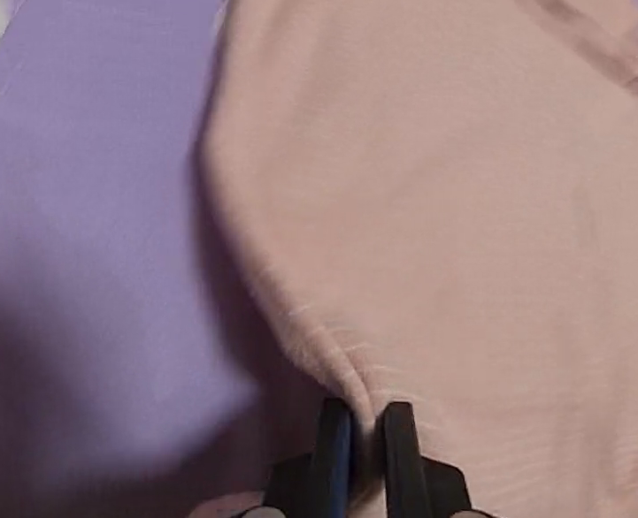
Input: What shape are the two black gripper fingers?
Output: Narrow, straight and upright
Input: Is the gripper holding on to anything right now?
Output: Yes, its jaws are pinching a fold along the edge of a pale pink fabric.
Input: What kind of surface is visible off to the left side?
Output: A smooth purple surface
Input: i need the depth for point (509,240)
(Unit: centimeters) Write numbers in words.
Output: Twenty-one centimetres.
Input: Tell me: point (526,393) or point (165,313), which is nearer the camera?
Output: Point (165,313).
